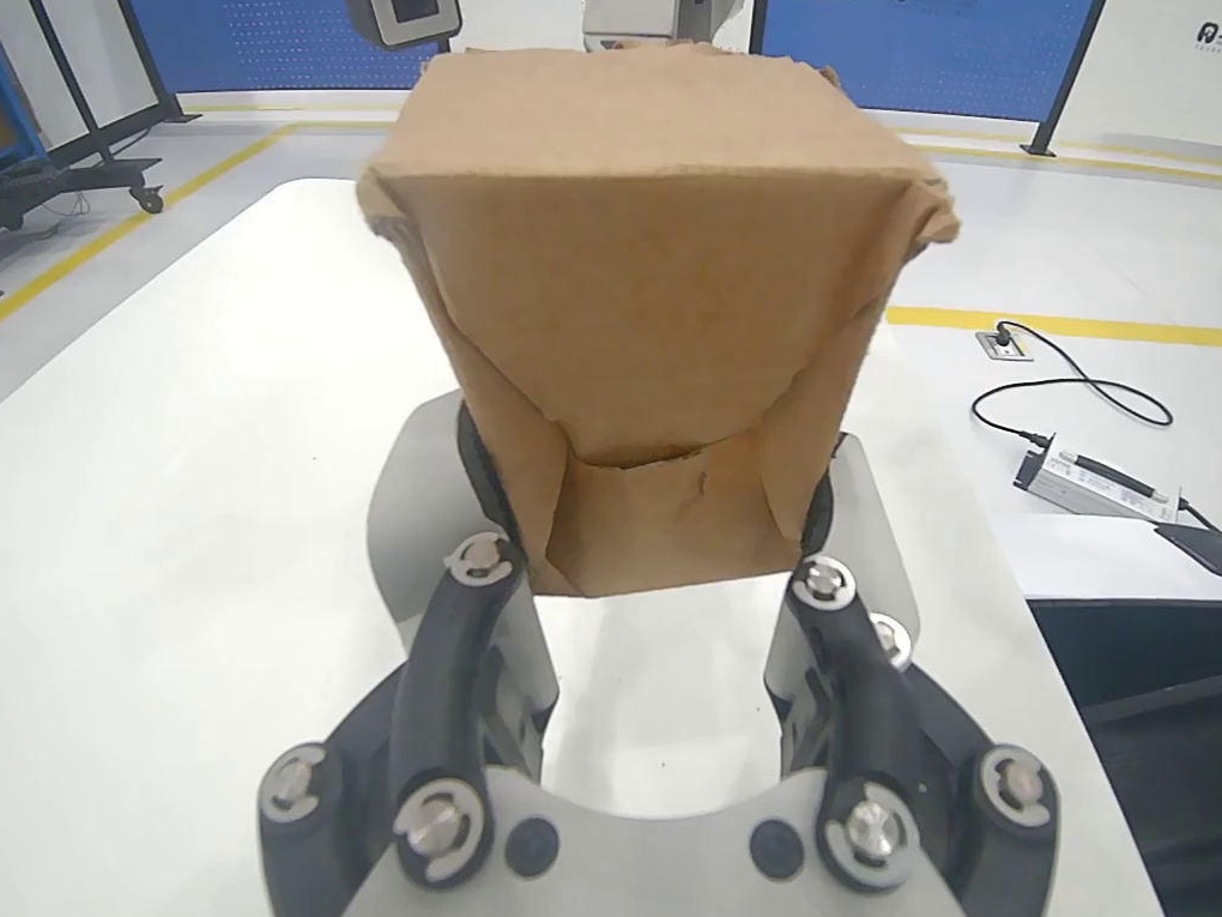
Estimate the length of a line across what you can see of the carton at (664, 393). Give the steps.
True size ≈ 9.8 cm
Edges: (652, 44), (671, 588)
Size in the image = sqrt((671 - 652)^2 + (588 - 44)^2) = 544 px
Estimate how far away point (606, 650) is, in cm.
24.5
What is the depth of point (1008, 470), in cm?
119.4
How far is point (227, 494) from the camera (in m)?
0.293
